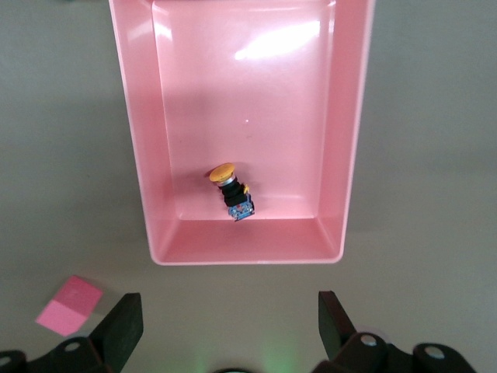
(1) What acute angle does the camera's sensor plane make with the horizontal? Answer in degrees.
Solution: 23 deg.
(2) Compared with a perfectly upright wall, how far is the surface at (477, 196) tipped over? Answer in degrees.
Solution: 90 deg.
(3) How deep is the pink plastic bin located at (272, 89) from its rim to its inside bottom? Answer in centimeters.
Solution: 9.6 cm.
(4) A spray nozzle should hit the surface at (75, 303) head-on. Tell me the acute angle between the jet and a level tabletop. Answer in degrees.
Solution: 2 deg.
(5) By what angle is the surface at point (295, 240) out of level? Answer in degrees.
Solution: 86 deg.
